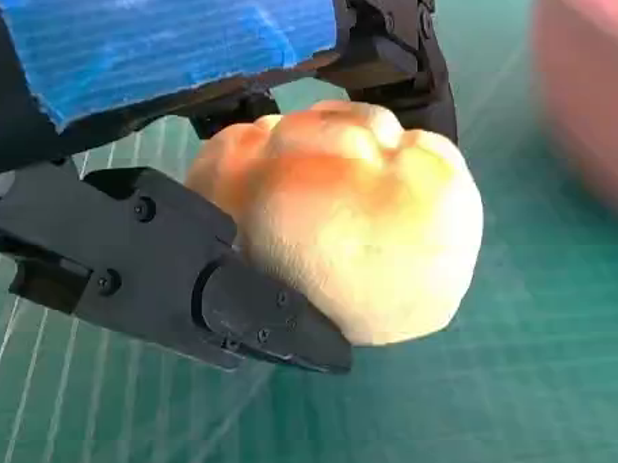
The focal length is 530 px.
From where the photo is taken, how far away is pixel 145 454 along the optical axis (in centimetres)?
15.6

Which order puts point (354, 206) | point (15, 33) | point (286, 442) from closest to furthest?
point (15, 33) < point (354, 206) < point (286, 442)

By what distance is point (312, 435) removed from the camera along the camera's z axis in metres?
0.165

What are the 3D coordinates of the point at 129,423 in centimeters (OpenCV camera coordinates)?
(-5.2, 5.6, 16.1)

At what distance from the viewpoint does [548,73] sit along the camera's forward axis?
0.211 metres

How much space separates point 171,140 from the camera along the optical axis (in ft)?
0.829

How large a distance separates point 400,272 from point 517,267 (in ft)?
0.406

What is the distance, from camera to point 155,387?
0.170 meters

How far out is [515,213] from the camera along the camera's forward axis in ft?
0.811

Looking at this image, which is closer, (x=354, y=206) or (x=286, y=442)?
(x=354, y=206)

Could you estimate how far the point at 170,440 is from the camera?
6.28 inches

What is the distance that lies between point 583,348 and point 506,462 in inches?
2.40

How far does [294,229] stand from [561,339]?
0.450 feet

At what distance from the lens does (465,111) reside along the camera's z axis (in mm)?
305

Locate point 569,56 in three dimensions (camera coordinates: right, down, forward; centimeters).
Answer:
(10.0, -6.7, 19.3)

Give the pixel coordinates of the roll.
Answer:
(365,229)

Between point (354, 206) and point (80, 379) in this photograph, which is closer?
point (354, 206)

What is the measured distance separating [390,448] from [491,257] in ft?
0.322
